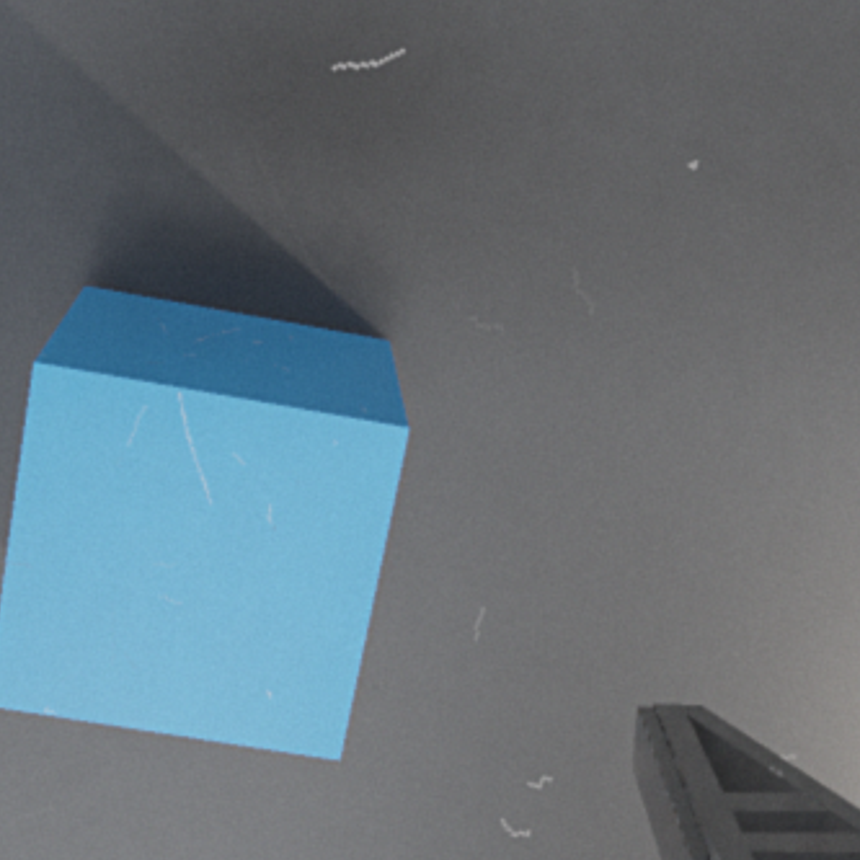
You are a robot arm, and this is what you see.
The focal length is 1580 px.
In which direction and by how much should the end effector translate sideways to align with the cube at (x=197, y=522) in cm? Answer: left by 0.9
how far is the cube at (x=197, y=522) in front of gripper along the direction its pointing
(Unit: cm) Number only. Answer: 7.8
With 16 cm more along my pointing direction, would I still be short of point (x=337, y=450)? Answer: no
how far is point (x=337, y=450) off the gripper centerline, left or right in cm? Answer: right by 0.9
